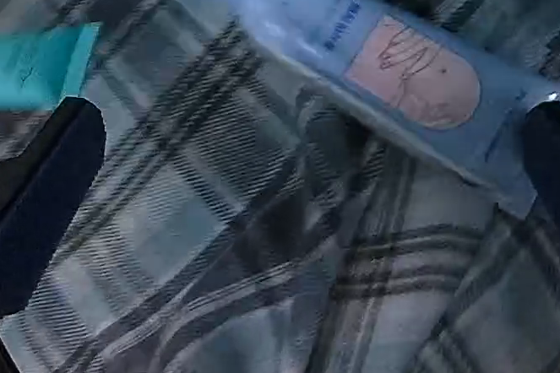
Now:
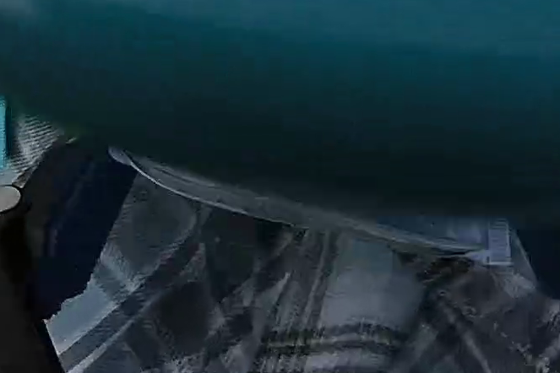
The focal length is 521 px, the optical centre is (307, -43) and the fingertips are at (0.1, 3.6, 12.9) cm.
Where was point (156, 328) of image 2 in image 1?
[260, 239]
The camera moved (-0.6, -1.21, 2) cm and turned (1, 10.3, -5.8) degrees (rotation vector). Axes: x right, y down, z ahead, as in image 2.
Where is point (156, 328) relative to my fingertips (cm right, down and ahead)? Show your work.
In image 1: (260, 239)
Lens distortion: too large to triangulate
Depth ≈ 8.9 cm
Right of the camera ≈ -3.3 cm
Down from the camera ≈ 8.2 cm
Offset = (right, down, depth) − fingertips = (-3.3, 8.2, 8.9) − (0.1, 3.6, 12.9) = (-3.4, 4.6, -4.0) cm
Would closing now pinch that exact spot? no
